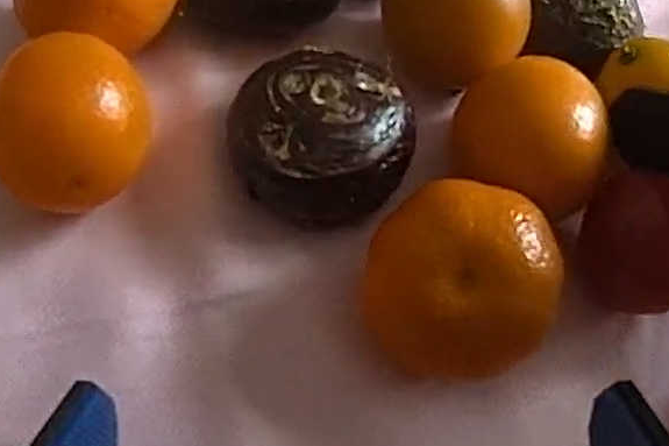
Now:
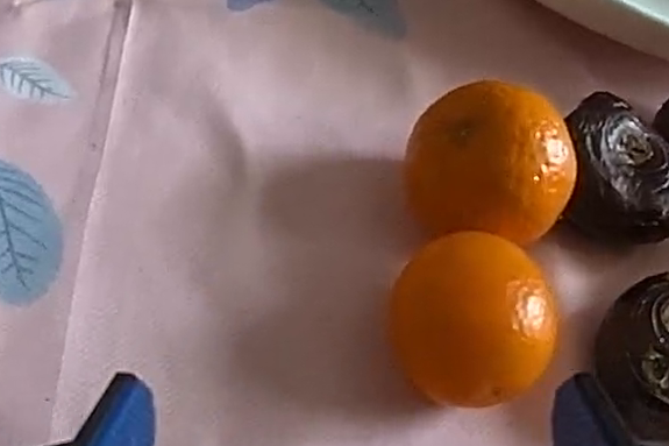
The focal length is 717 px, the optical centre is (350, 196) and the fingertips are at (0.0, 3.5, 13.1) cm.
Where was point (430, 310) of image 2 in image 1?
[7, 117]
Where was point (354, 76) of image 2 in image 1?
out of view
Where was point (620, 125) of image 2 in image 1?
out of view
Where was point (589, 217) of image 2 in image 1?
[227, 12]
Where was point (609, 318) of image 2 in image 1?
[234, 103]
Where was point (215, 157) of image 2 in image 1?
out of view
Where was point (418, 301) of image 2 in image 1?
out of view
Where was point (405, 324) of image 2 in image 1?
out of view
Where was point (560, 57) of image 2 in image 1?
out of view
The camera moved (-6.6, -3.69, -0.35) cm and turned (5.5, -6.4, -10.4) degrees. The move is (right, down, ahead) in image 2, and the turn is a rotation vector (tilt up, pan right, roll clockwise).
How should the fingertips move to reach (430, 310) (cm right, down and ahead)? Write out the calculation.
In image 1: (7, 117)
Lens distortion: too large to triangulate
Depth by eye ~ 13.9 cm
Right of the camera = (x - centre x) * depth / focal length = (430 - 350) * 13.9 / 717 = 1.6 cm
Down from the camera = (y - centre y) * depth / focal length = (310 - 196) * 13.9 / 717 = 2.2 cm
From the fingertips = (right, down, depth) - fingertips = (1.6, 2.2, 13.9) - (0.0, 3.5, 13.1) = (1.6, -1.3, 0.8) cm
Between the fingers? maybe
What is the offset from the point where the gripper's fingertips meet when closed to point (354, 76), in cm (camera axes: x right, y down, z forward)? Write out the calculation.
In image 1: out of view, so can't triangulate
Depth by eye ~ 20.0 cm
Right of the camera = (x - centre x) * depth / focal length = (354 - 350) * 20.0 / 717 = 0.1 cm
Down from the camera = (y - centre y) * depth / focal length = (76 - 196) * 20.0 / 717 = -3.3 cm
From the fingertips = (right, down, depth) - fingertips = (0.1, -3.3, 20.0) - (0.0, 3.5, 13.1) = (0.1, -6.8, 6.9) cm
Between the fingers? no
